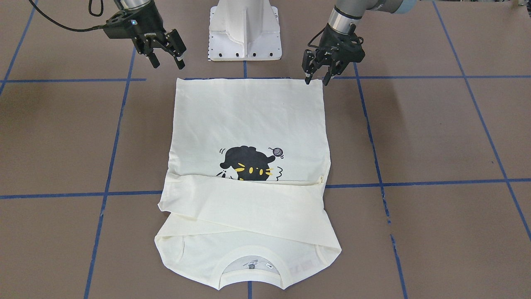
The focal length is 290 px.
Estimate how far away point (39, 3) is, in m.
1.10
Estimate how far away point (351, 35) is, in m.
0.72
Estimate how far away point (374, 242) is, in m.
0.79
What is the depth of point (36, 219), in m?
0.78
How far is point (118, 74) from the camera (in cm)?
98.0
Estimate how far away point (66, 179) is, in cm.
82.1
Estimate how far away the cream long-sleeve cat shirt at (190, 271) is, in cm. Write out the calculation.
True size ≈ 18.7 cm
Endpoints: (160, 252), (221, 290)
Size in pixels = √((221 - 160)² + (290 - 252)²) = 72 px
Distance = focal length · true size / size in pixels = 290 · 18.7 / 72 = 75.3 cm
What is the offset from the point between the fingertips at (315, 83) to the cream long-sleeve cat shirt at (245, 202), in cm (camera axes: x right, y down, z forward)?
-21.0, 35.1, -6.6
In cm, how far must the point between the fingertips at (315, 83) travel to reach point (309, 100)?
9.9
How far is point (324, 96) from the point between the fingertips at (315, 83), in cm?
11.2
